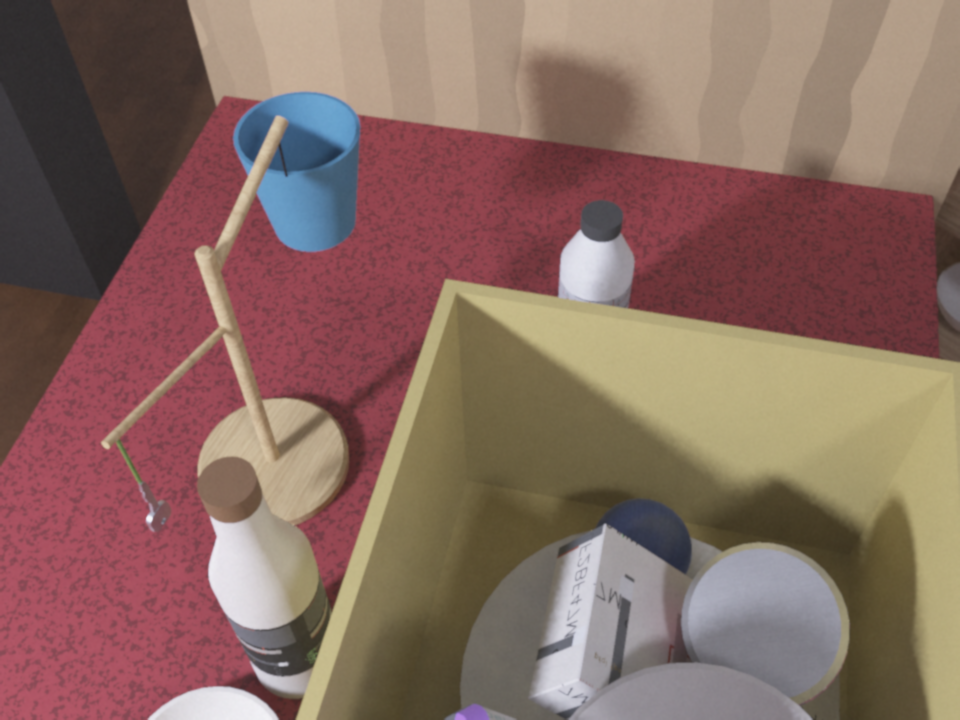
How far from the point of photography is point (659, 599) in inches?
22.86

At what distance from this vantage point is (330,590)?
741 mm

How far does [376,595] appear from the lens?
546 mm

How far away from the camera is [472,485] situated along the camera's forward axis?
0.788 meters

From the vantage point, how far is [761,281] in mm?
911

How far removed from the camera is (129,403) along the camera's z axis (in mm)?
844

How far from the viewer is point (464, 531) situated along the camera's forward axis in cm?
76.4

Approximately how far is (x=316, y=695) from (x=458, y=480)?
0.291 meters

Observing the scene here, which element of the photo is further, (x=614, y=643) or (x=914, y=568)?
(x=914, y=568)

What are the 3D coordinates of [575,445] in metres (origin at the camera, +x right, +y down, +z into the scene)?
(0.066, 0.059, 0.718)

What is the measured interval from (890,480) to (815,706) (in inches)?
5.96

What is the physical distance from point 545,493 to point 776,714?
30.6 centimetres

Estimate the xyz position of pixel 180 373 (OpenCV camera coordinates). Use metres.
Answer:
(-0.181, 0.008, 0.630)

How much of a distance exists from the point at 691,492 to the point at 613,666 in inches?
8.62

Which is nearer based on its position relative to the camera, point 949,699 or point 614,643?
point 949,699

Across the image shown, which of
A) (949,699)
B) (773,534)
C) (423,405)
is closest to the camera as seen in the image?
(949,699)

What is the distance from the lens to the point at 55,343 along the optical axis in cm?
209.0
